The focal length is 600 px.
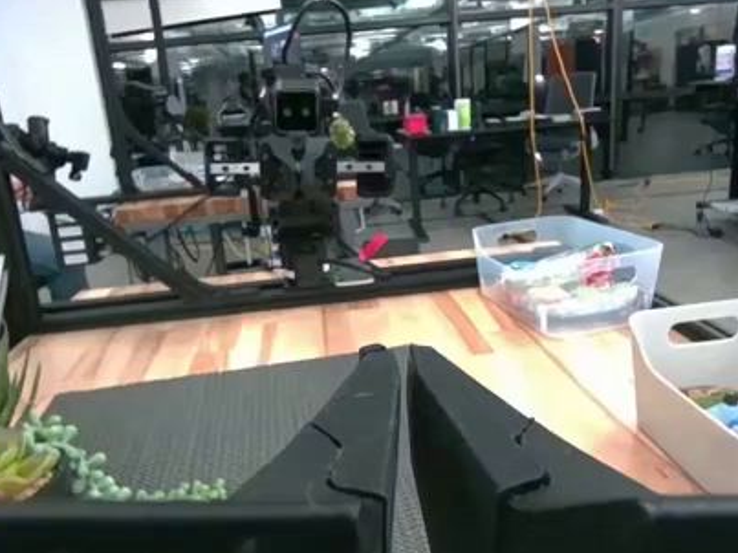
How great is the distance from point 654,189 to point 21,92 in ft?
16.713

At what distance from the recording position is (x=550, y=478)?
6.2 centimetres

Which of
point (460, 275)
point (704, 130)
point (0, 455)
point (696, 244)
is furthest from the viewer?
point (704, 130)

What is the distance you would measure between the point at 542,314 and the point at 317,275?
0.293 m

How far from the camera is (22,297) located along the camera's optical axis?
0.730 metres

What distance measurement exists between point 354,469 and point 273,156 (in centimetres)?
53.0

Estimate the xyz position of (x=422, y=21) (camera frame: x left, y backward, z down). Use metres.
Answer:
(-0.432, -4.850, -2.087)

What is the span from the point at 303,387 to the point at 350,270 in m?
0.287

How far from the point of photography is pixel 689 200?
5004 millimetres

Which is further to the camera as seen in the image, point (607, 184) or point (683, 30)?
point (607, 184)

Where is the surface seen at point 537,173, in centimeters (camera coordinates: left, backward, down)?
(-139.8, -497.4, -86.2)

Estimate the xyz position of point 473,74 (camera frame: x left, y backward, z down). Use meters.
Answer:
(-0.865, -4.947, -1.681)

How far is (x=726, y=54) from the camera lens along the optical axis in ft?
13.338

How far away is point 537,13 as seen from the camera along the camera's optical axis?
4.883m

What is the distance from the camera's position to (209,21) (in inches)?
208.95

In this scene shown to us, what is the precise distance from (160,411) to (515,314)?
0.389m

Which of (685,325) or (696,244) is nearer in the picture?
(685,325)

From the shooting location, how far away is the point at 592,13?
16.182 feet

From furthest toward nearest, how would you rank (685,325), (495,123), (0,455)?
1. (495,123)
2. (685,325)
3. (0,455)

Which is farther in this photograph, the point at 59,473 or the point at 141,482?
the point at 141,482

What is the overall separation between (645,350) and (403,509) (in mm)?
219

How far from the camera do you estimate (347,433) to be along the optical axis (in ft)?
0.236

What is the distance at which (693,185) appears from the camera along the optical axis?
5442mm
